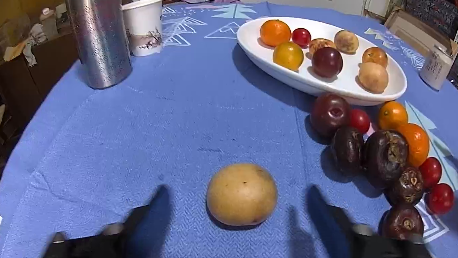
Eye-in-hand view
(1) Could you tell me whether the pale yellow fruit at (241, 192) would fit into a gap 3 centimeters wide? (Y/N)
Solution: N
(2) Is the white plate or is the paper cup the farther one from the camera?
Solution: paper cup
